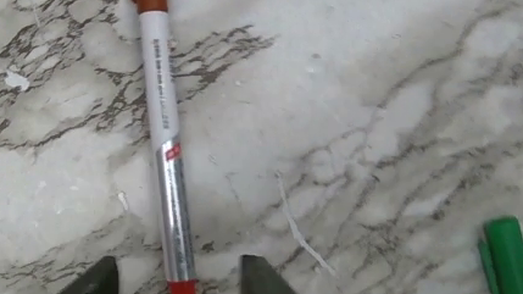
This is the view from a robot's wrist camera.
Should the camera swing left or right to bring the green cap at (504, 255) toward the centre of the view?
right

To move the green cap at (504, 255) toward the middle of the image, do I slide it right or left?
left

